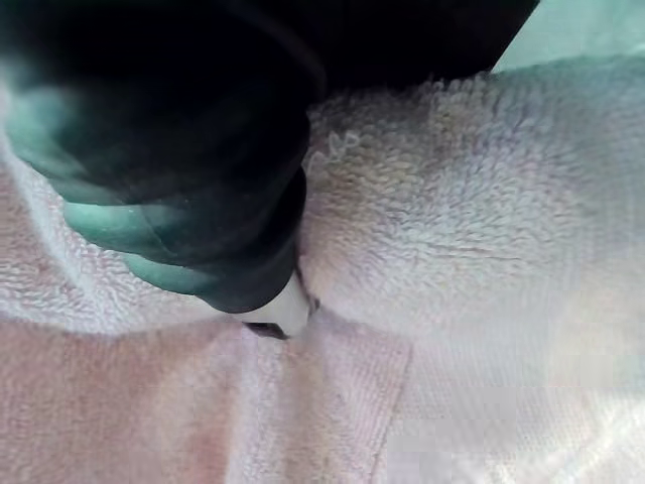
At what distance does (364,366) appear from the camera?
0.100 metres

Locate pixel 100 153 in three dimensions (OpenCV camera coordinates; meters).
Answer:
(-0.026, -0.012, 0.037)

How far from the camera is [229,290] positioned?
6.2cm

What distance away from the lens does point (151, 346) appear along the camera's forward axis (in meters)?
0.095

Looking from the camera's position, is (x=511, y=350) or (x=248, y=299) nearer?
(x=248, y=299)

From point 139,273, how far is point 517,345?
10.9cm

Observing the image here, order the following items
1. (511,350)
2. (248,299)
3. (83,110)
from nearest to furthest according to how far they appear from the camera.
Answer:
(83,110) → (248,299) → (511,350)

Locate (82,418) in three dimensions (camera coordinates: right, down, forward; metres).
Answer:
(-0.071, 0.049, 0.091)

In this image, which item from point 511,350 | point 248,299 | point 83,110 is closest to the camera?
point 83,110

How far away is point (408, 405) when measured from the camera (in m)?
0.103

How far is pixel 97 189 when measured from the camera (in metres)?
0.042

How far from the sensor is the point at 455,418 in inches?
4.13

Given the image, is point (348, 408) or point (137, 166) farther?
point (348, 408)

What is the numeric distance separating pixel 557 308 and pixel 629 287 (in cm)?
2.4

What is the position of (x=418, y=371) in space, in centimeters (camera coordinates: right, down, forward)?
(3.4, 3.9, 10.1)

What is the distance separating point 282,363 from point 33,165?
8.1cm

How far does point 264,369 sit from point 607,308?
0.356 feet

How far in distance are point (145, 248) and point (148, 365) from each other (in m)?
0.060

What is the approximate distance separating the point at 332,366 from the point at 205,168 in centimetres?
7.9

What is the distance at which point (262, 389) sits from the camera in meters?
0.100

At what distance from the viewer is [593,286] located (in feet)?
0.296

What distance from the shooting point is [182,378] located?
99 millimetres

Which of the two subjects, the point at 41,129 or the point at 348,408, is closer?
the point at 41,129
